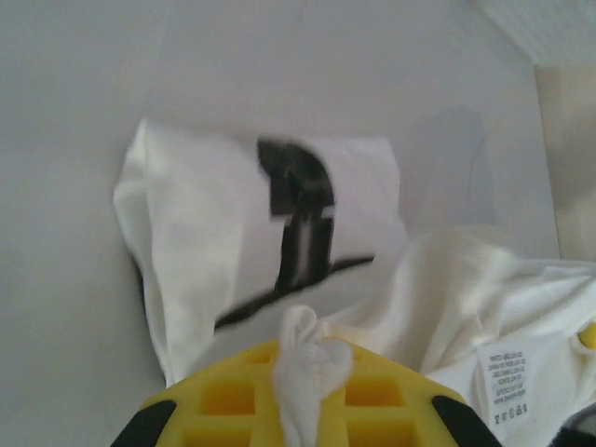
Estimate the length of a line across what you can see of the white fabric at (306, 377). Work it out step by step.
Real span: about 1.3 cm
Edge pixels: (274, 372), (343, 384)
Span in the image = sqrt((343 - 274)^2 + (384 - 372)^2) = 70 px
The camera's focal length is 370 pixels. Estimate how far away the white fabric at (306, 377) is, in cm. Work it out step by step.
Depth = focal length * real span / span in the image = 370 * 1.3 / 70 = 6.9 cm
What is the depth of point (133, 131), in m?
0.178
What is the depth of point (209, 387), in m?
0.068
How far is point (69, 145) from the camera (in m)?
0.160
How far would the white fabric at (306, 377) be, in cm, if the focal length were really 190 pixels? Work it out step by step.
Depth = focal length * real span / span in the image = 190 * 1.3 / 70 = 3.5 cm
